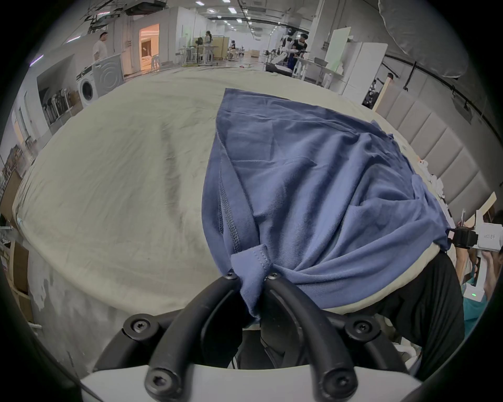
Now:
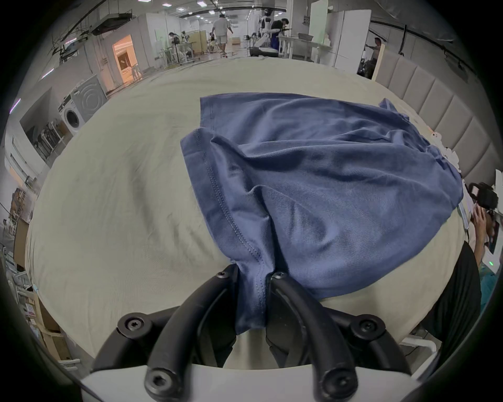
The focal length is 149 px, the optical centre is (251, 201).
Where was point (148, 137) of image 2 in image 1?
[174, 112]
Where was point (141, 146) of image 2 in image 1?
[168, 116]
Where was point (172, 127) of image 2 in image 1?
[195, 109]
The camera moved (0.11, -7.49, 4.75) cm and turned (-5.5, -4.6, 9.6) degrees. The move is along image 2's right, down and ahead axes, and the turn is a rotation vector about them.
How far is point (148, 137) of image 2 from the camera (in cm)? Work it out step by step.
In image 1: (174, 112)
Lens distortion: too large to triangulate
Depth ≈ 19.7 cm
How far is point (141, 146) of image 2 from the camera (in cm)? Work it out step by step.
In image 1: (168, 116)
Lens distortion: too large to triangulate
Depth ≈ 18.6 cm
